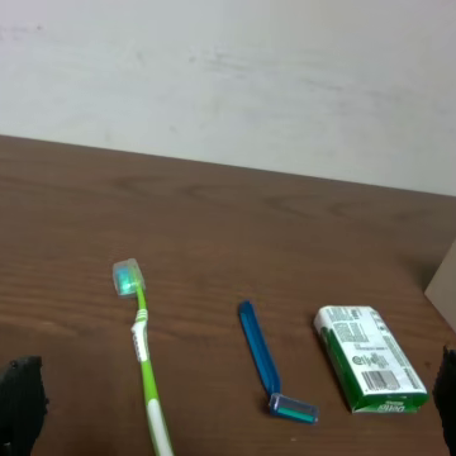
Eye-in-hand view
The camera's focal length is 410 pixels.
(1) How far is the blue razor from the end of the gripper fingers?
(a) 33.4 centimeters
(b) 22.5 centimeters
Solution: (b) 22.5 centimeters
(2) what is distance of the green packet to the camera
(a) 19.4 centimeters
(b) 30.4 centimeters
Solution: (b) 30.4 centimeters
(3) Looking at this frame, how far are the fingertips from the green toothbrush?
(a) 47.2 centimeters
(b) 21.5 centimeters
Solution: (b) 21.5 centimeters
